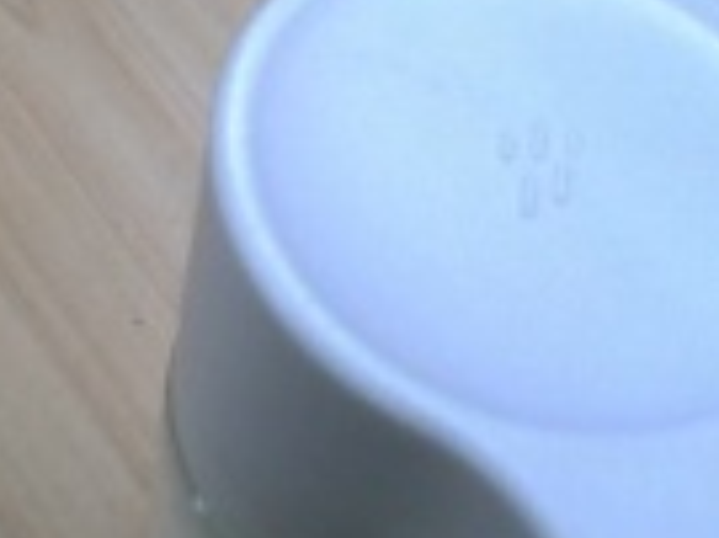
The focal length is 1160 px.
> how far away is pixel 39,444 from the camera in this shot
around 23.9 centimetres
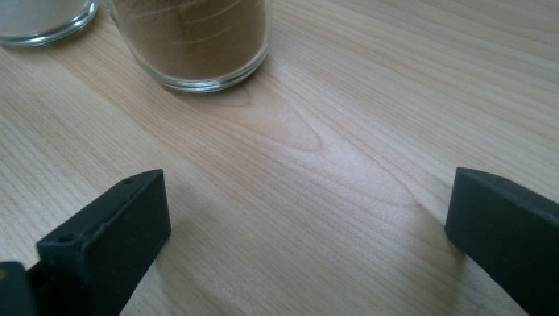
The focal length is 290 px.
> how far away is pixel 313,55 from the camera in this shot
around 12.2 centimetres
